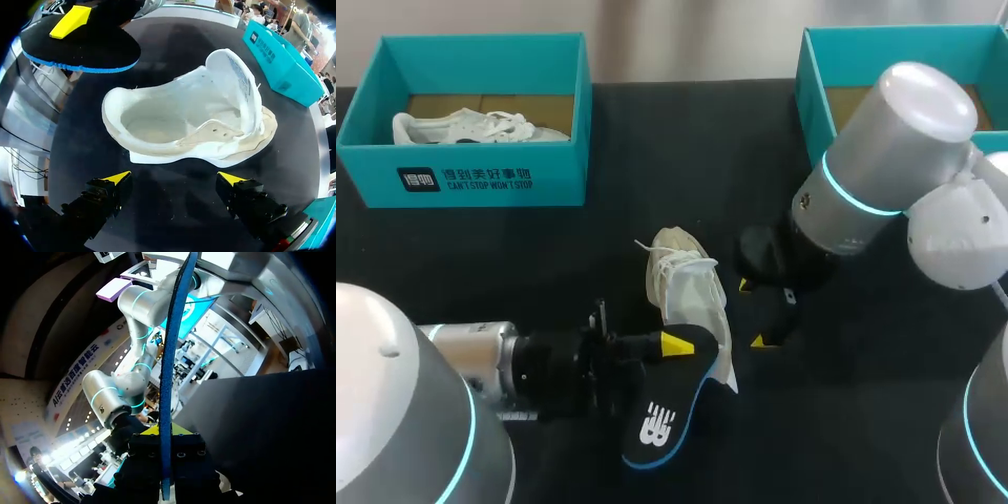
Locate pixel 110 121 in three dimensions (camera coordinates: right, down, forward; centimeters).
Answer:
(-5.3, -0.4, 9.9)

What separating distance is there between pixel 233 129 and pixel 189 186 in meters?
0.125

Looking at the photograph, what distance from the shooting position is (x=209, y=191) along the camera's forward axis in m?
0.170

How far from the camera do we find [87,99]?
0.258 m

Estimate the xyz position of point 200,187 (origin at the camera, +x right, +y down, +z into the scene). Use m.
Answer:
(0.054, 0.104, 0.174)

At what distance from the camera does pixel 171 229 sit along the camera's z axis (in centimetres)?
14.5

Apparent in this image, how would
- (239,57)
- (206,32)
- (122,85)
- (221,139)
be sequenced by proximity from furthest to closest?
(206,32), (239,57), (122,85), (221,139)

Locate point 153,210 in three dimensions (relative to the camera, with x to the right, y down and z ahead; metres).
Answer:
(-0.026, 0.143, 0.161)

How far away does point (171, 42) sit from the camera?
1.120 feet

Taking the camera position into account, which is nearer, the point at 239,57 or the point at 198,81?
the point at 198,81

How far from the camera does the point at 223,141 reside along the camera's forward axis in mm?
114

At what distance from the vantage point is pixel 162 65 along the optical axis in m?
0.287

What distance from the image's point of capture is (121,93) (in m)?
0.113

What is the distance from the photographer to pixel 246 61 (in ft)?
1.001

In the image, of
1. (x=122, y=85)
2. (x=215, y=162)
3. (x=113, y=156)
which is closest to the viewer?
(x=215, y=162)

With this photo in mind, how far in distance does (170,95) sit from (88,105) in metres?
0.231

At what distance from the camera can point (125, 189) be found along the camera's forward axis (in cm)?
8.8

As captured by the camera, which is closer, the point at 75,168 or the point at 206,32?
the point at 75,168

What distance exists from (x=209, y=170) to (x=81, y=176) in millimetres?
261

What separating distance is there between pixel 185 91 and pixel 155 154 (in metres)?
0.086

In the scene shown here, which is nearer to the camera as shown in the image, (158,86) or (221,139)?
(221,139)

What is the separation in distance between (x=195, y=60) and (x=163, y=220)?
1.272 feet

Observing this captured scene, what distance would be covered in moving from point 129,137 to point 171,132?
89 mm
